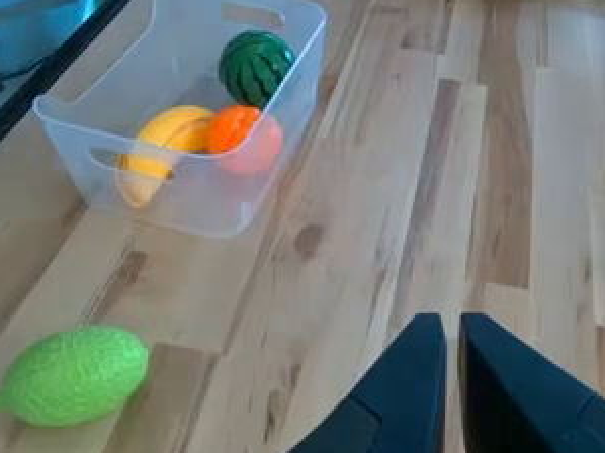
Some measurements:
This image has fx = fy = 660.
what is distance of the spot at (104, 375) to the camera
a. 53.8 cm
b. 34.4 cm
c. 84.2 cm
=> b
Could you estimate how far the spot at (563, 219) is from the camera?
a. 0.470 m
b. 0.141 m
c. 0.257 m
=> a
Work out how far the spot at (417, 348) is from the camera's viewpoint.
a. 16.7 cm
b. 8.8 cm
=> b
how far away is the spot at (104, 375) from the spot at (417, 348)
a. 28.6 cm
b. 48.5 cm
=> a
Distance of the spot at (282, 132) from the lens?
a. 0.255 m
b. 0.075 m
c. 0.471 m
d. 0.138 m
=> c
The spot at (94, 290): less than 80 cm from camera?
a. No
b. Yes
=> b
